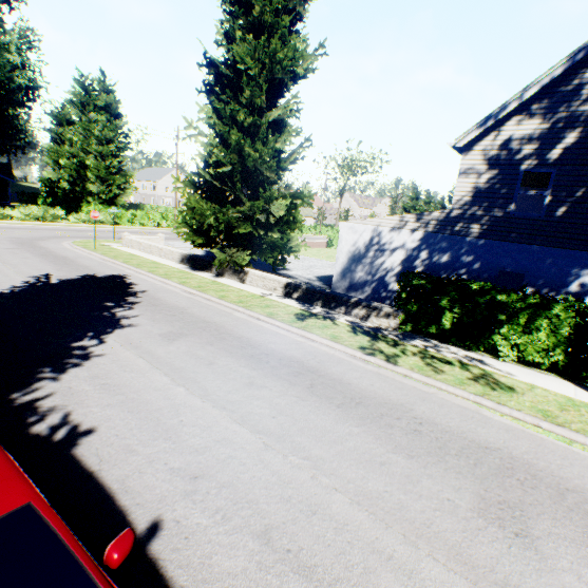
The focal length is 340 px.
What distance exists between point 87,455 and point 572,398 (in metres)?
10.0

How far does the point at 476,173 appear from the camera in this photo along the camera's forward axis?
12.6 metres

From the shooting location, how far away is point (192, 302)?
1267 centimetres

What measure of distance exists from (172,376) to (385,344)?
609 cm

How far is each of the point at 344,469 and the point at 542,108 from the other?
519 inches

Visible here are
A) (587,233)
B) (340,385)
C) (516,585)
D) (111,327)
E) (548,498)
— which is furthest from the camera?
(587,233)

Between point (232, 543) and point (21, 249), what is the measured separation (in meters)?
21.4

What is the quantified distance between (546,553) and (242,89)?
56.0 feet

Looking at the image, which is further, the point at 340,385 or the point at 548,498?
the point at 340,385

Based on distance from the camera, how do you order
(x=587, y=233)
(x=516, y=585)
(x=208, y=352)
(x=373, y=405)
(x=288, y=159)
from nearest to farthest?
(x=516, y=585) < (x=373, y=405) < (x=208, y=352) < (x=587, y=233) < (x=288, y=159)

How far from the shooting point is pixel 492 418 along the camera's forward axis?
688cm

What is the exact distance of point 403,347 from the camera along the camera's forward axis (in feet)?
32.9

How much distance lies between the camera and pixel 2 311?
9696 mm

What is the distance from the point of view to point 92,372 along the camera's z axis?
7008 mm

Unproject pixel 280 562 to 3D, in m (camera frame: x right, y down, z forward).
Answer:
(-0.14, 2.85, 3.60)

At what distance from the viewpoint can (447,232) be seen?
13.5 m

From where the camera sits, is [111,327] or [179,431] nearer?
[179,431]

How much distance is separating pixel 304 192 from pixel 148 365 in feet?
43.2

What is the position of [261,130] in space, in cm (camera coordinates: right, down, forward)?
(-140, -709, 1464)

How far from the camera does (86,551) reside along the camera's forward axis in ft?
7.51

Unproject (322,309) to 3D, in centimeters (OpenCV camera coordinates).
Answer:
(113, 62, 1322)

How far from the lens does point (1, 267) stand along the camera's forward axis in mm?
14565

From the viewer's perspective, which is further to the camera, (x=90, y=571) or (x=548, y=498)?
(x=548, y=498)
